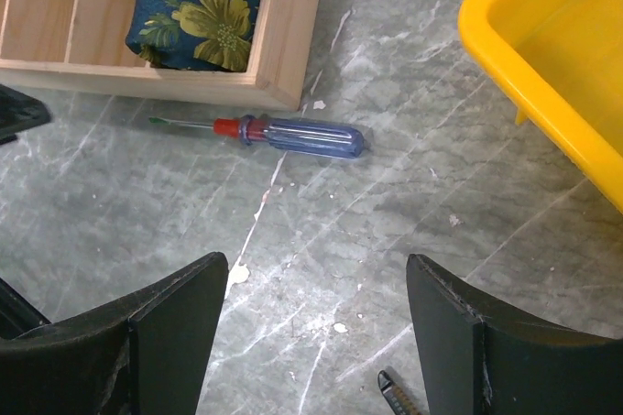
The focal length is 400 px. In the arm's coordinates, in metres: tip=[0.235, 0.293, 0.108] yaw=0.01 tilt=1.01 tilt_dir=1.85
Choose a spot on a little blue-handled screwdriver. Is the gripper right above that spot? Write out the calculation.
Little blue-handled screwdriver: at (296, 136)
Going straight down, the gripper lands at: (384, 256)
Offset right in the image ~ -0.049 m
Offset up in the image ~ 0.073 m
Image right, in the arm's axes = (cos(yaw), sin(yaw)) = (cos(0.01), sin(0.01)) = (1.000, 0.010)
Image up, in the arm's axes = (-sin(yaw), cos(yaw)) = (-0.010, 1.000)
Move = offset right * image right + offset up * image up = -0.049 * (1.000, 0.010) + 0.073 * (-0.010, 1.000) = (-0.050, 0.073) m
New position = tip + move = (0.235, 0.293) + (-0.050, 0.073) = (0.185, 0.366) m
Length of the move = sqrt((-0.050)**2 + 0.073**2) = 0.088 m
Lined up (within 0.02 m)? 0.088 >= 0.02, so no
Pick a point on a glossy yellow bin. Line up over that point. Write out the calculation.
Glossy yellow bin: at (597, 59)
Going straight down, the gripper lands at: (384, 256)
Offset right in the image ~ 0.114 m
Offset up in the image ~ 0.102 m
Image right, in the arm's axes = (cos(yaw), sin(yaw)) = (cos(0.01), sin(0.01)) = (1.000, 0.010)
Image up, in the arm's axes = (-sin(yaw), cos(yaw)) = (-0.010, 1.000)
Move = offset right * image right + offset up * image up = 0.114 * (1.000, 0.010) + 0.102 * (-0.010, 1.000) = (0.113, 0.103) m
New position = tip + move = (0.235, 0.293) + (0.113, 0.103) = (0.348, 0.396) m
Length of the move = sqrt(0.113**2 + 0.103**2) = 0.153 m
Lined up before the move (within 0.02 m)? 0.153 >= 0.02, so no
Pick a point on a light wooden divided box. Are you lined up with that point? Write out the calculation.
Light wooden divided box: at (39, 40)
Going straight down, the gripper lands at: (384, 256)
Offset right in the image ~ -0.273 m
Offset up in the image ~ 0.172 m
Image right, in the arm's axes = (cos(yaw), sin(yaw)) = (cos(0.01), sin(0.01)) = (1.000, 0.010)
Image up, in the arm's axes = (-sin(yaw), cos(yaw)) = (-0.010, 1.000)
Move = offset right * image right + offset up * image up = -0.273 * (1.000, 0.010) + 0.172 * (-0.010, 1.000) = (-0.275, 0.169) m
New position = tip + move = (0.235, 0.293) + (-0.275, 0.169) = (-0.040, 0.462) m
Length of the move = sqrt((-0.275)**2 + 0.169**2) = 0.323 m
Lined up (within 0.02 m)? 0.323 >= 0.02, so no
